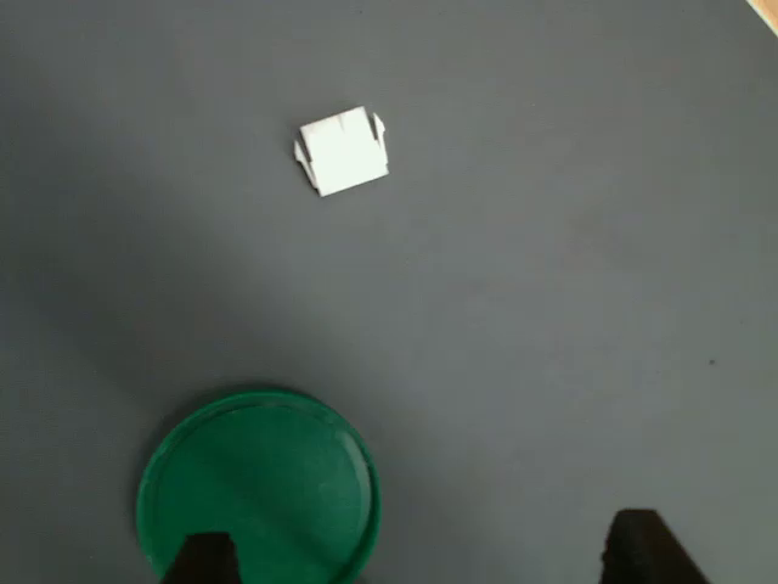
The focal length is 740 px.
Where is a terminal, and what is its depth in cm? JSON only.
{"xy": [343, 151], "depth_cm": 25.6}
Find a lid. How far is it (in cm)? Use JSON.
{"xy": [258, 486], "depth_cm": 27.5}
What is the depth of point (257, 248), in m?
0.268
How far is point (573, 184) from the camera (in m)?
0.277
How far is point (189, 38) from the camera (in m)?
0.257
